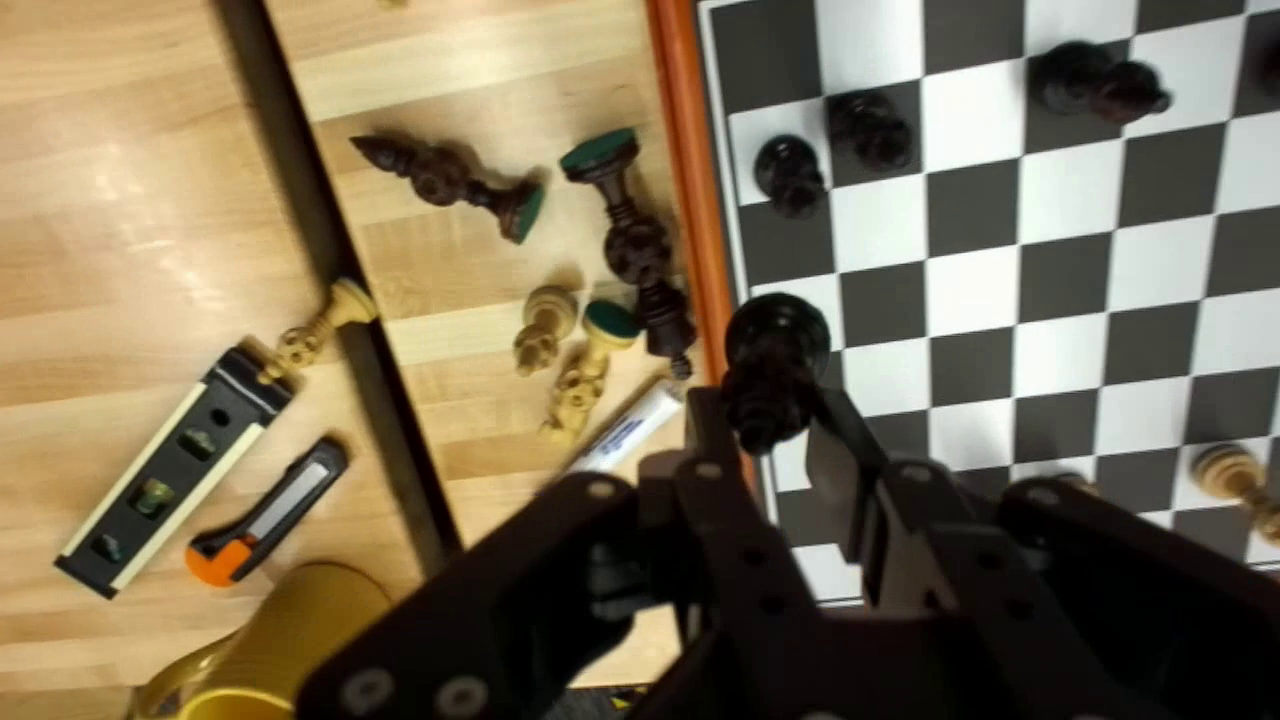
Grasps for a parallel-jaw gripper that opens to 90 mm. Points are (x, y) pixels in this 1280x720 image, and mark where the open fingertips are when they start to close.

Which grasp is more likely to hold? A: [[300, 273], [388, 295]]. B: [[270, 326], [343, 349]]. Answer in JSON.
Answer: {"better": "B", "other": "misses"}

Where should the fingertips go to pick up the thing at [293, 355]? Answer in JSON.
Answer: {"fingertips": [[270, 326], [343, 356]]}

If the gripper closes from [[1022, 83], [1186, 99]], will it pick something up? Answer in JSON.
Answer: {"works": true}

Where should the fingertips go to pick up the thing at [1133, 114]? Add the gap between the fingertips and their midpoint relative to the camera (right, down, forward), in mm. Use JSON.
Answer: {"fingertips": [[1098, 167], [1114, 7]], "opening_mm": 55, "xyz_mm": [167, -97, 264]}

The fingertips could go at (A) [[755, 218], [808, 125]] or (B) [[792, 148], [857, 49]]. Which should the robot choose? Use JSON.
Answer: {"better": "A", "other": "finger_hits_object"}

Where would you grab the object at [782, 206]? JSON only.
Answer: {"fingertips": [[755, 151], [822, 209]]}

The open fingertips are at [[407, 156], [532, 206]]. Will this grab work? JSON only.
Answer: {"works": false, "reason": "too_narrow"}

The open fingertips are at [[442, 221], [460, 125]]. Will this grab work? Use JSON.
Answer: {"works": true}

